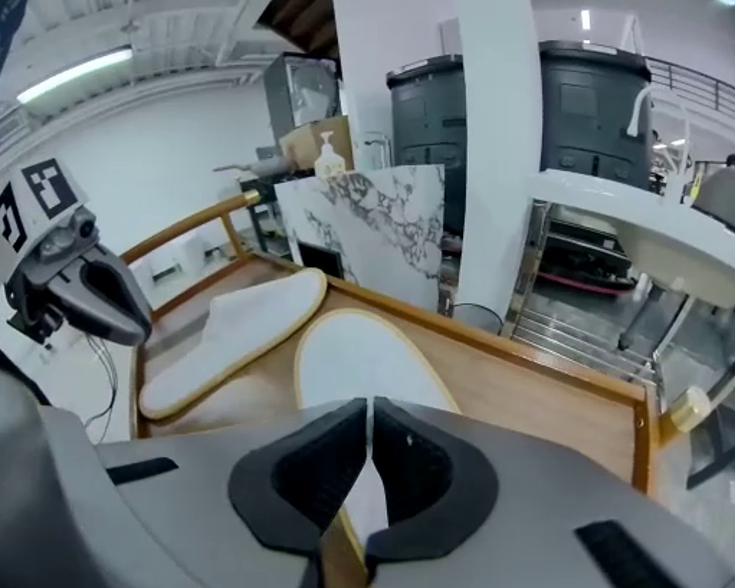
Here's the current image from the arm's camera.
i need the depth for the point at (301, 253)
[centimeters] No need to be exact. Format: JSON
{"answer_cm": 82}
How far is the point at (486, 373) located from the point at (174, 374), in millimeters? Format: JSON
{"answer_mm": 325}
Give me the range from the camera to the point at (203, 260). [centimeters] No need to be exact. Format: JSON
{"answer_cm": 262}
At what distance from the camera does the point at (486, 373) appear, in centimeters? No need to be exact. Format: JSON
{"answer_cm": 15}
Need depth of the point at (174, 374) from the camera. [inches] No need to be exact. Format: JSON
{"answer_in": 8}
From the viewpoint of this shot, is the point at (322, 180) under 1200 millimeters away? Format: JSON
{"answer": true}
